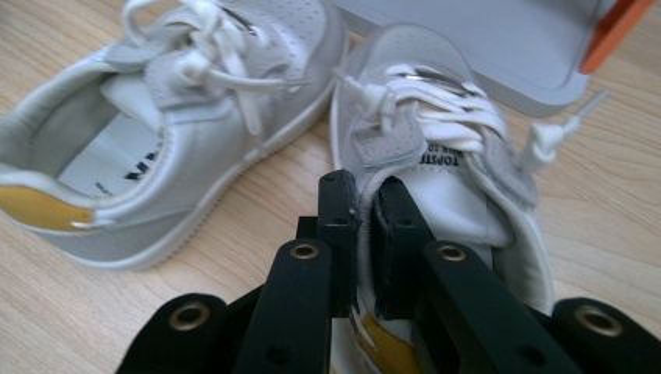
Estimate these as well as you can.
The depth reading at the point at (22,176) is 9.0 cm.
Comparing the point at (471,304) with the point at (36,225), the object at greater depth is the point at (36,225).
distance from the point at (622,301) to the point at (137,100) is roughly 22.4 cm
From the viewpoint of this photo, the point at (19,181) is 8.9 cm away.
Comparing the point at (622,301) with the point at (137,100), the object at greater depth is the point at (622,301).
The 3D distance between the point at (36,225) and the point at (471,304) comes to 11.6 cm.
